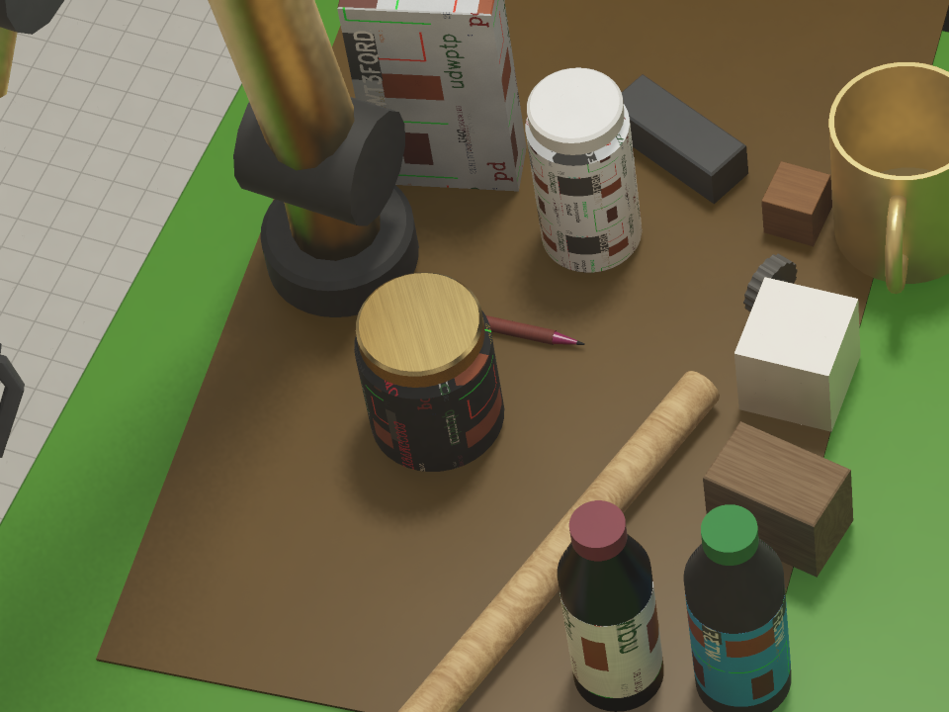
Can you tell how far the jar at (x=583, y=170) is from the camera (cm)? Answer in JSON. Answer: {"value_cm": 228}
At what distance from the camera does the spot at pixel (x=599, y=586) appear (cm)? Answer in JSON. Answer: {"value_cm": 209}
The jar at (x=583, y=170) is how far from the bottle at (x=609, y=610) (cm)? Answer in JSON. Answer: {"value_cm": 30}
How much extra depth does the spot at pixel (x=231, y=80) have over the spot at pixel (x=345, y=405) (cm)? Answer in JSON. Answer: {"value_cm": 124}
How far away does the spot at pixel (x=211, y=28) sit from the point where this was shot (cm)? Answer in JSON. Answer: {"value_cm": 361}
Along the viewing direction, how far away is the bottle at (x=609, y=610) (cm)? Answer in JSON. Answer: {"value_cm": 210}
